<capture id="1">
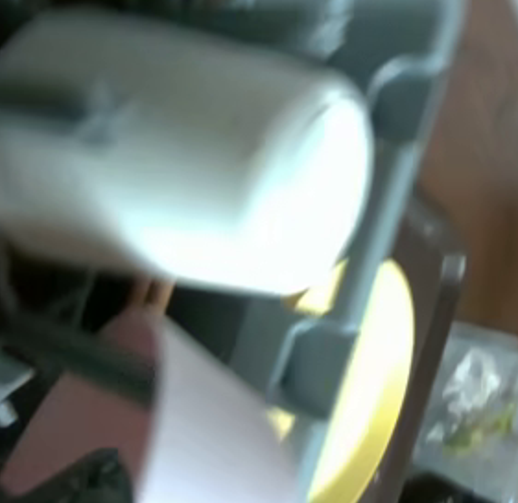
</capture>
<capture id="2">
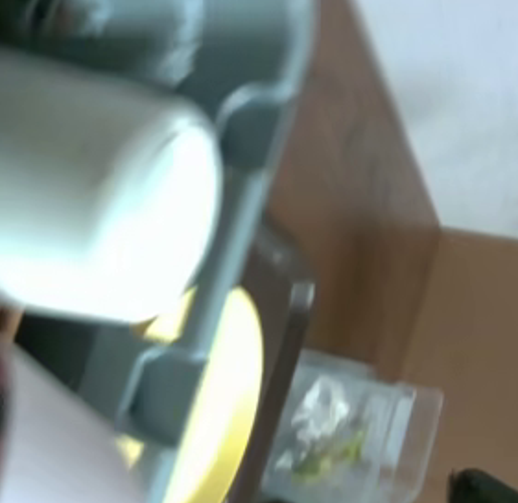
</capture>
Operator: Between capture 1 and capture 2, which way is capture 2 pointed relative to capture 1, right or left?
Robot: right
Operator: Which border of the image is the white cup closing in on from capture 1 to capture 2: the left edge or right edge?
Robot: left edge
